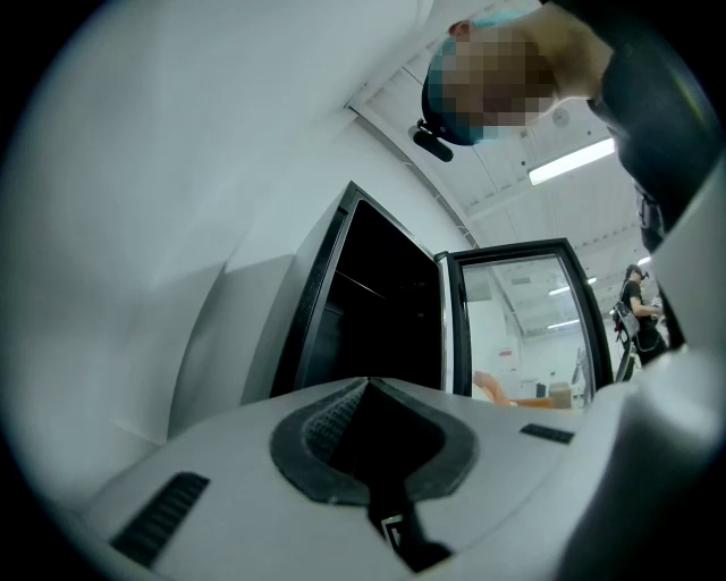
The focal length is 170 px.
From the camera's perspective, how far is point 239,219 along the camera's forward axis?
18.99 inches

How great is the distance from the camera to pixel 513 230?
2.093m

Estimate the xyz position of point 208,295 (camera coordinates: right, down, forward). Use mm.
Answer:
(-429, 15, 377)

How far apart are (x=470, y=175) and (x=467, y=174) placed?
3.6 centimetres

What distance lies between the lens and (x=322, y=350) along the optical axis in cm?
51.6

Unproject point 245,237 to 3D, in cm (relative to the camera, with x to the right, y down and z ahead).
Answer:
(-39.0, -17.3, 48.7)

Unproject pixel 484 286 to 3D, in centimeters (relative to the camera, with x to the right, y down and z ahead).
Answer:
(33.3, -1.0, 41.4)

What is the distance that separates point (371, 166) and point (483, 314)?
129.6 centimetres

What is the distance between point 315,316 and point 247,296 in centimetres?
37.0

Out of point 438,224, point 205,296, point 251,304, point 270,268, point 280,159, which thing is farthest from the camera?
point 438,224

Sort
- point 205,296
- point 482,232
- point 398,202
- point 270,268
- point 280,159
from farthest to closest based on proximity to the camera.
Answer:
point 482,232
point 398,202
point 280,159
point 270,268
point 205,296

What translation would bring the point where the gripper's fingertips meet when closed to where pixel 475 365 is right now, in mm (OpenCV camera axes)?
(262, 130, 240)

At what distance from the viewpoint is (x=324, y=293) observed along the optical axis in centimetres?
23.5

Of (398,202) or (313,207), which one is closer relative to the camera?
(313,207)

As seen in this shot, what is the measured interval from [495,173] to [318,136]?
6.660ft

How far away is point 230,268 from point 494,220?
2.989 metres

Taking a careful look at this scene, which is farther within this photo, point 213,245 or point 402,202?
point 402,202

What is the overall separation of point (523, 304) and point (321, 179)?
974mm

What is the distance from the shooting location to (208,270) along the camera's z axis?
379 mm

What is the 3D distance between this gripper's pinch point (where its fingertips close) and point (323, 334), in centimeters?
45.6

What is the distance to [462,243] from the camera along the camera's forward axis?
6.746ft

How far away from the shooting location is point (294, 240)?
604 millimetres

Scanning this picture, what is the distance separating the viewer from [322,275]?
0.242 meters

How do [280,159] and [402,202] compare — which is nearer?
[280,159]

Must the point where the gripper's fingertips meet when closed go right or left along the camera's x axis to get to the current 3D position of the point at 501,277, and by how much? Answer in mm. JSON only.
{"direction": "right", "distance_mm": 377}

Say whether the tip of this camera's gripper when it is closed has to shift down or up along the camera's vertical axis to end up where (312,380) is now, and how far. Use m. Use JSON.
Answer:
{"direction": "down", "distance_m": 0.216}

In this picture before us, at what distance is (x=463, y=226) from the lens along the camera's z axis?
213.2cm
